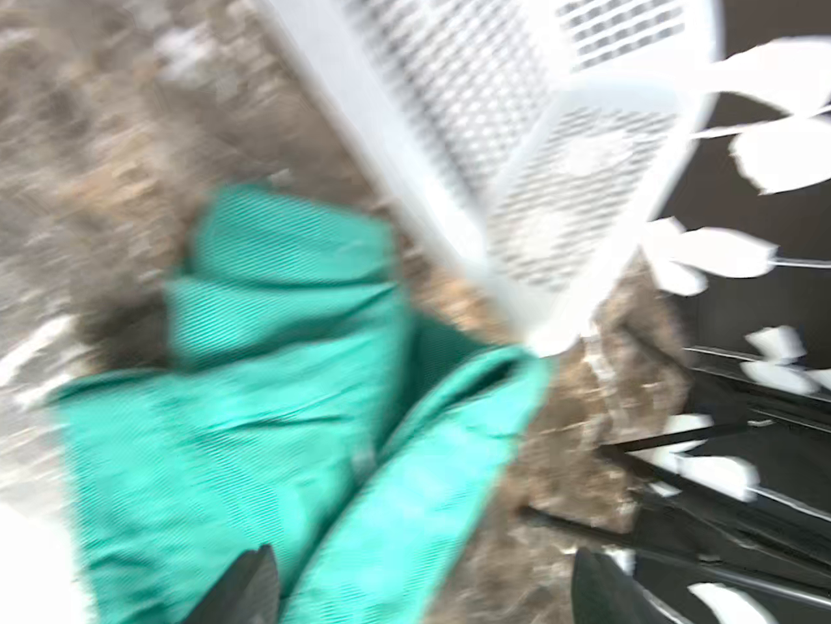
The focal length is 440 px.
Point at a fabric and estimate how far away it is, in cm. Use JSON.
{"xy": [330, 423], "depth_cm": 18.7}
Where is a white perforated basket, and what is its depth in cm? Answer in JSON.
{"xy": [499, 68], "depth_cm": 32.2}
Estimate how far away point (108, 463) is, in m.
0.166
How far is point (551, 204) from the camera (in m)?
0.318
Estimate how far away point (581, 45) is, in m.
0.336
